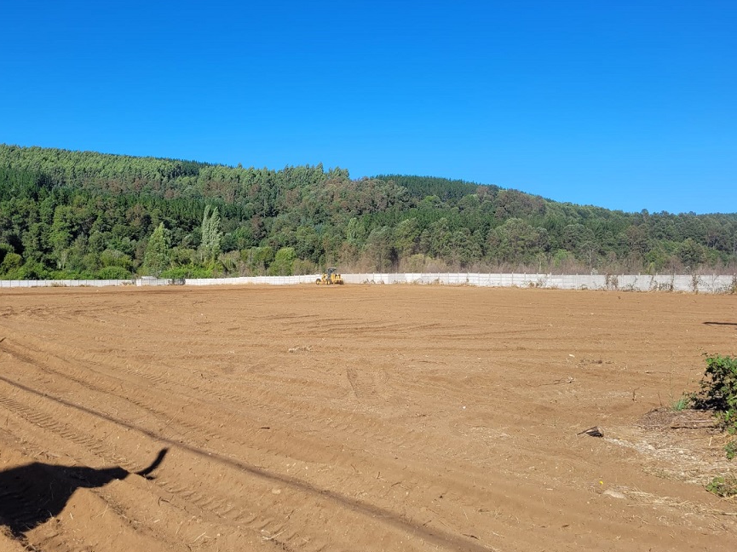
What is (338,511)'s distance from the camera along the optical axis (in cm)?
554

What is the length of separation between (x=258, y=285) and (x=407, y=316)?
45743 millimetres

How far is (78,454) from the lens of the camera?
7.30 metres

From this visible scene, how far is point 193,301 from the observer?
1407 inches

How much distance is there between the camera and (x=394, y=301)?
109 feet

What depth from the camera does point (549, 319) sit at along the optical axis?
22726 millimetres

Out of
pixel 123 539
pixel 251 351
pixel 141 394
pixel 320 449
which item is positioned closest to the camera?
pixel 123 539

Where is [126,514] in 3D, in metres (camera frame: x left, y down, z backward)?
(2.35, 2.32, -5.58)

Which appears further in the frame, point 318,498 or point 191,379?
point 191,379

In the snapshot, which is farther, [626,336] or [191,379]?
[626,336]

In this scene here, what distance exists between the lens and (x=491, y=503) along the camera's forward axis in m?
5.69

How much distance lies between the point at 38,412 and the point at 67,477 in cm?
346

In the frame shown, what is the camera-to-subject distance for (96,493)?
19.8ft

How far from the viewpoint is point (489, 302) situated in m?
32.5

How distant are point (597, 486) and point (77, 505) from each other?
209 inches

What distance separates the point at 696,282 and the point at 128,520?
4657 centimetres

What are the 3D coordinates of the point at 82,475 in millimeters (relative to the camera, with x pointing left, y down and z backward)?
(3280, 2291, -6557)

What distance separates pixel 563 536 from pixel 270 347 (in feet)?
38.2

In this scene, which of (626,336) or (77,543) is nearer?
(77,543)

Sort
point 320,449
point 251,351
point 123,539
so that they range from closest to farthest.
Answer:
1. point 123,539
2. point 320,449
3. point 251,351

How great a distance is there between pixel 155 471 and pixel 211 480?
846mm

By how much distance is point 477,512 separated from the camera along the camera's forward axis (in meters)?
5.52

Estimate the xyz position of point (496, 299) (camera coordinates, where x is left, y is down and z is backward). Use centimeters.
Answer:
(-768, 143, -3558)
